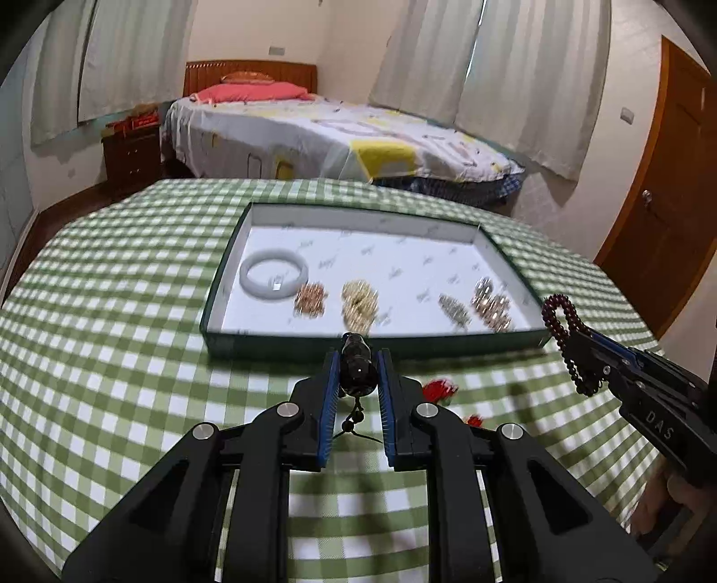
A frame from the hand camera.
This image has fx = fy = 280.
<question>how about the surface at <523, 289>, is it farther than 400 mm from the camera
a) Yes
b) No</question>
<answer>b) No</answer>
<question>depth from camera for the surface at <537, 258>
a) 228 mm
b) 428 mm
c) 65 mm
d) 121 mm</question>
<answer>b) 428 mm</answer>
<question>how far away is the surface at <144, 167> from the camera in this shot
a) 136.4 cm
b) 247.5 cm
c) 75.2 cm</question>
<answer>a) 136.4 cm</answer>
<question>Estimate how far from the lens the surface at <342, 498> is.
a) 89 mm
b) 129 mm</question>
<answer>b) 129 mm</answer>
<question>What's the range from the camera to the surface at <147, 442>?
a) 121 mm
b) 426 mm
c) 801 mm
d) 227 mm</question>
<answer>a) 121 mm</answer>
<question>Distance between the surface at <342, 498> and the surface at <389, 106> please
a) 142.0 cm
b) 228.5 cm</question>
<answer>b) 228.5 cm</answer>
